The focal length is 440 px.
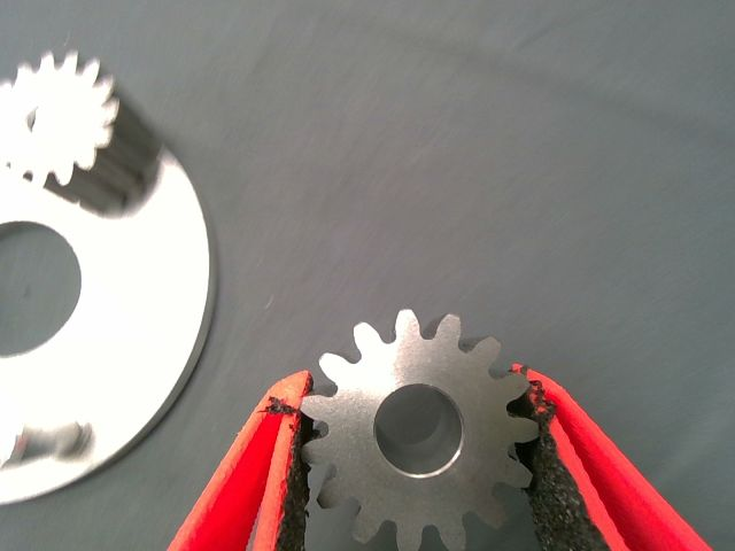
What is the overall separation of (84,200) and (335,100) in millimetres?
95

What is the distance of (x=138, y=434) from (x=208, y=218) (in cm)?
7.6

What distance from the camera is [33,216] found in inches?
6.12

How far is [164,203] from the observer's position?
0.509ft

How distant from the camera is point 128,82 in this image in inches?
6.82

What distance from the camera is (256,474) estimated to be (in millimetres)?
70

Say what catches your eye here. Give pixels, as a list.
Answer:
- smaller gear (416, 429)

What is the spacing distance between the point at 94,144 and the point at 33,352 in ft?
0.241

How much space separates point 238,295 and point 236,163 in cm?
5.0

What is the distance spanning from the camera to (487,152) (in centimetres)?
16.3

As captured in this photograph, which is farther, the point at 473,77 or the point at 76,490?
the point at 473,77

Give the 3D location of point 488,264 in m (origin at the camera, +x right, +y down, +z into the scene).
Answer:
(0.040, -0.002, 0.156)

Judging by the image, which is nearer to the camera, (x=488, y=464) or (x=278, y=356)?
(x=488, y=464)

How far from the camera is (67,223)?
0.506ft

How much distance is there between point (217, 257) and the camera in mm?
158

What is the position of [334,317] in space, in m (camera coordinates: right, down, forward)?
(-0.014, 0.017, 0.153)

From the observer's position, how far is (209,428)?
146mm

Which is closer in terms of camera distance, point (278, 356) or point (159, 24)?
point (278, 356)
